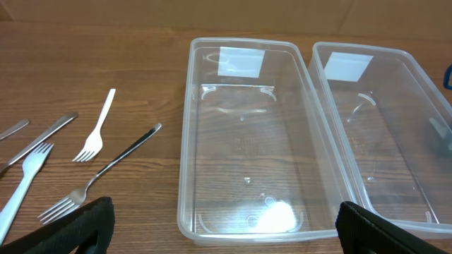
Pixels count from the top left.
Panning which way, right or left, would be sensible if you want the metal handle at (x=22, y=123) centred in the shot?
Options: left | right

left

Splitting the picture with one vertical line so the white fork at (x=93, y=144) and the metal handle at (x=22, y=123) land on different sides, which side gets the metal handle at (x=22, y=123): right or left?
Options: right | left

left

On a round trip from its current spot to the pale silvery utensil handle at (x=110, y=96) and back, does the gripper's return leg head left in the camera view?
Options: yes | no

no

